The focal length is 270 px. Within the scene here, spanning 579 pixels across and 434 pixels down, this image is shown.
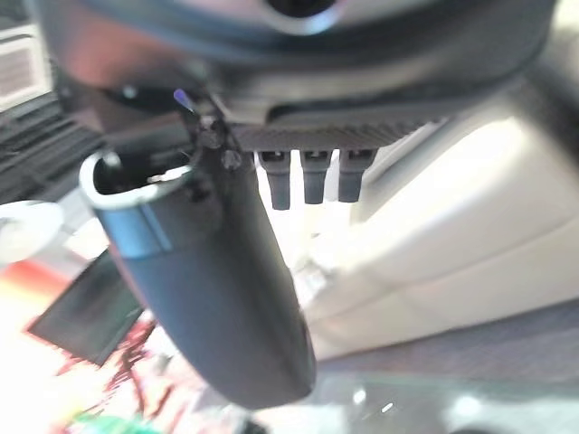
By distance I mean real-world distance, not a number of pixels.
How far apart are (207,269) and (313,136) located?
0.048 meters

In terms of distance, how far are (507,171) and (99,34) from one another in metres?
0.415

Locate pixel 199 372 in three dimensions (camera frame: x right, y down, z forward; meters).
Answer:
(-0.024, 0.040, 0.077)

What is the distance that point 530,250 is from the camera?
37.7cm

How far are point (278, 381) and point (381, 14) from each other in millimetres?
91

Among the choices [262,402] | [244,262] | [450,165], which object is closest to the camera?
[244,262]

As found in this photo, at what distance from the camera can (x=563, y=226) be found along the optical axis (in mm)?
340

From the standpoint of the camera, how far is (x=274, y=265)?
0.239 ft

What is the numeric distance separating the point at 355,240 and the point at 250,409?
1.537 ft

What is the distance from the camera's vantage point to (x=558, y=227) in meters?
0.343

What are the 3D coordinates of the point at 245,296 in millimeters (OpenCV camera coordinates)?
(-10, 17, 65)

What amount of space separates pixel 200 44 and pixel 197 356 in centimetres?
7.0

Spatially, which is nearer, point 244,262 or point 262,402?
point 244,262

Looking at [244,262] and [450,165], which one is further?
[450,165]

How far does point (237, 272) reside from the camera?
6.3cm

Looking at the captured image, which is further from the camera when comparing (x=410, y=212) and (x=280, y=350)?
(x=410, y=212)

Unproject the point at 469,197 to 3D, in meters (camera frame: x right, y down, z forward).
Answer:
(0.244, -0.039, 0.366)

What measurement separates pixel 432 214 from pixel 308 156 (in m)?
0.343

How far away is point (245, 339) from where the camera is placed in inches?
2.74

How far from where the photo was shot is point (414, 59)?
1.76 inches

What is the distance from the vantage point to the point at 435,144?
423mm

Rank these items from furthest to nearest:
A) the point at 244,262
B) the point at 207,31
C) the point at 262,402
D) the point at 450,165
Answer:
1. the point at 450,165
2. the point at 262,402
3. the point at 244,262
4. the point at 207,31

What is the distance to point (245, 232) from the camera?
0.209 ft
